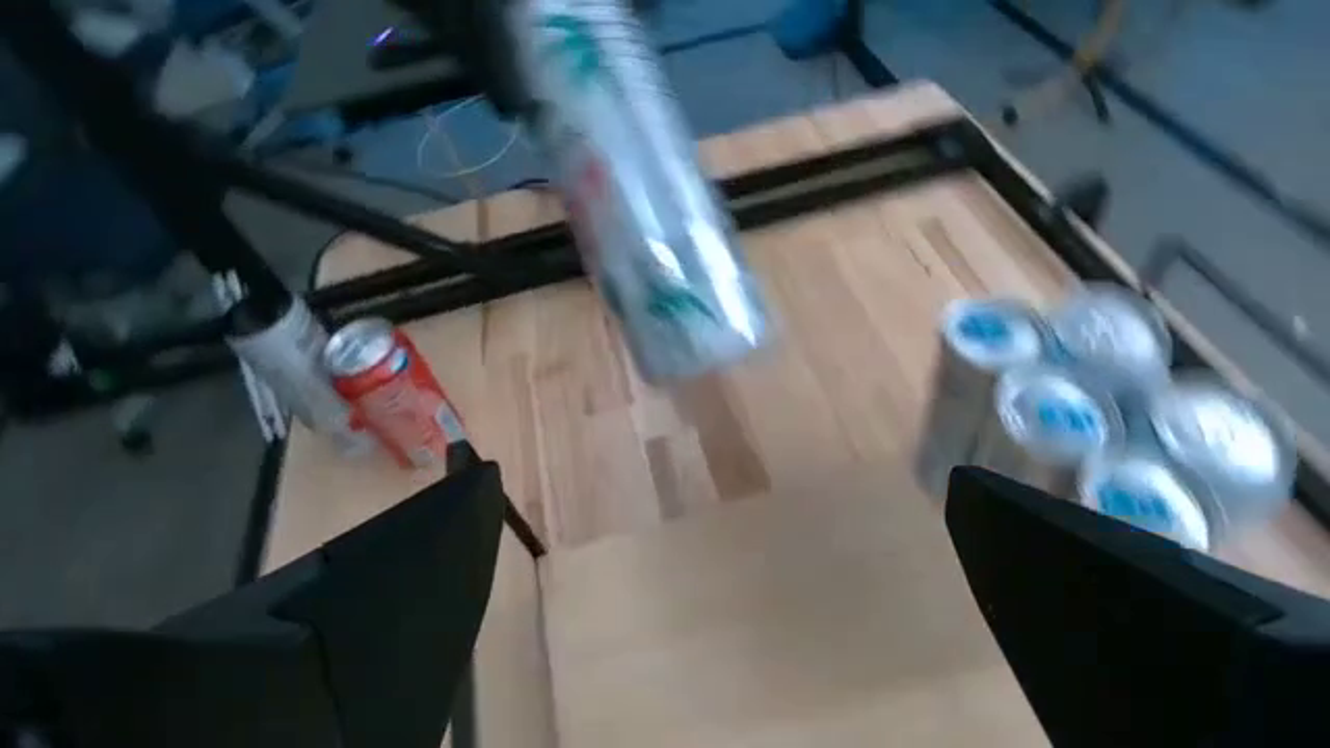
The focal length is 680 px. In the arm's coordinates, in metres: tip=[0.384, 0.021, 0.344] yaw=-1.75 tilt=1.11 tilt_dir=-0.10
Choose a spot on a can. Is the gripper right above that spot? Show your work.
Can: at (385, 383)
Spot straight below the gripper: below the image
Offset right in the image ≈ -0.263 m
Offset up in the image ≈ 0.262 m
Image right, in the arm's axes = (cos(yaw), sin(yaw)) = (cos(-1.75), sin(-1.75)) = (-0.178, -0.984)
Image up, in the arm's axes = (-sin(yaw), cos(yaw)) = (0.984, -0.178)
Move = offset right × image right + offset up × image up = -0.263 × (-0.178, -0.984) + 0.262 × (0.984, -0.178) = (0.305, 0.212) m
Goal = tip + move = (0.384, 0.021) + (0.305, 0.212) = (0.689, 0.233) m
Length of the move = √(0.305² + 0.212²) = 0.371 m
Lined up (within 0.02 m)? 0.371 ≥ 0.02, so no
